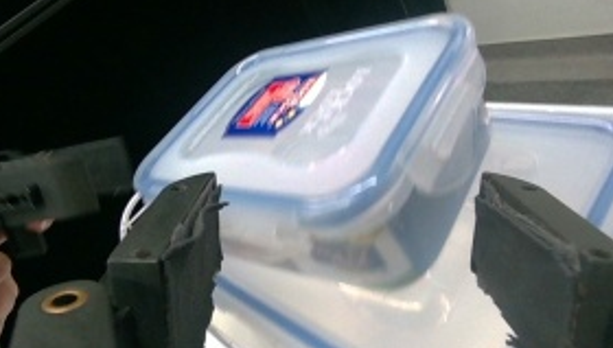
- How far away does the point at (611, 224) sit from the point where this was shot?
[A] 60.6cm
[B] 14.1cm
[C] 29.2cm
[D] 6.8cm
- B
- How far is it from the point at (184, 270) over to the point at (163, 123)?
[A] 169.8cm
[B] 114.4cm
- B
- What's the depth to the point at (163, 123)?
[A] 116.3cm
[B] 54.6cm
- A
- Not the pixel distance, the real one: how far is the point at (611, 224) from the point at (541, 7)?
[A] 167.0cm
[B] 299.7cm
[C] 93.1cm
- A
